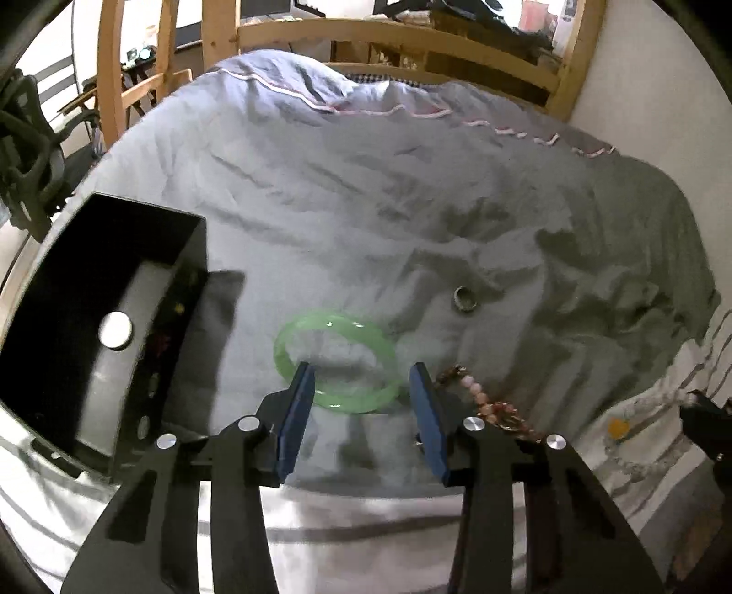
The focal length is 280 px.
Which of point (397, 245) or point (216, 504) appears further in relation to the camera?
point (397, 245)

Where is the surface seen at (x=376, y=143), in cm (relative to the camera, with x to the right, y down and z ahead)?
(1.6, -20.9, 32.2)

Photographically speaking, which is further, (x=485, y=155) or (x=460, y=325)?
(x=485, y=155)

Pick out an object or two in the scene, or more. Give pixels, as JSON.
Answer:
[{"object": "white bead strand", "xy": [640, 438]}, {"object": "black jewelry box", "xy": [91, 320]}, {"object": "silver ring", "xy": [465, 300]}, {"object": "green bangle", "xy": [336, 361]}]

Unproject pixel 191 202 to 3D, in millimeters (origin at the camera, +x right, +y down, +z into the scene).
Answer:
(-170, -101, 229)

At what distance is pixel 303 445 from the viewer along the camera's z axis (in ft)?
0.486

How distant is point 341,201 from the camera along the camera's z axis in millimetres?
255

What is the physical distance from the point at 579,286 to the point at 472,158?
213mm

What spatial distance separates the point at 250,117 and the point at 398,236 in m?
0.260

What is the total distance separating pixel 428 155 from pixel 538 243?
0.177 m

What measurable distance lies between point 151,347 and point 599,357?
34.6 cm

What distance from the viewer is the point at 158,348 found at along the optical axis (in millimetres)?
131

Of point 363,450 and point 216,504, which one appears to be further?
point 363,450

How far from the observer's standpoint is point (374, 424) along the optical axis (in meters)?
0.161

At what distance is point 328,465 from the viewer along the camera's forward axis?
142 millimetres

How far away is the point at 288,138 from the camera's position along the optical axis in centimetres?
29.4

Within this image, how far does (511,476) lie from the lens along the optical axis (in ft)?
0.179

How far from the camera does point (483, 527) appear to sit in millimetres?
42
